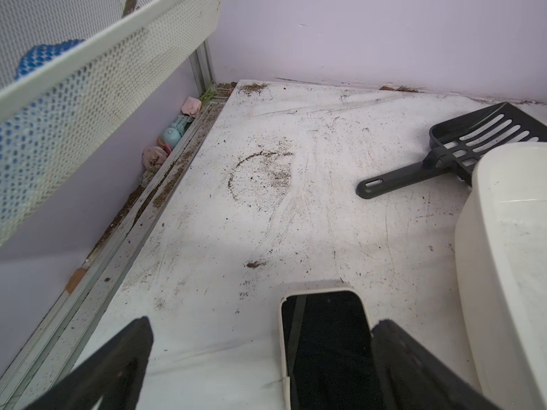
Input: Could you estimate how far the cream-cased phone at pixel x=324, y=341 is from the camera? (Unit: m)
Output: Approximately 0.187 m.
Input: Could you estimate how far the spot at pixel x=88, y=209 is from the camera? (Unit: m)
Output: Approximately 0.260 m.
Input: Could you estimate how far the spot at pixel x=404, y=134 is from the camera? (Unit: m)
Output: Approximately 0.339 m.
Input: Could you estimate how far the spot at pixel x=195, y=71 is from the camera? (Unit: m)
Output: Approximately 0.428 m.
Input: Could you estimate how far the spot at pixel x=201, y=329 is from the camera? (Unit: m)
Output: Approximately 0.202 m.
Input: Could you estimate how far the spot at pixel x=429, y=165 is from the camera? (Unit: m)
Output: Approximately 0.272 m.
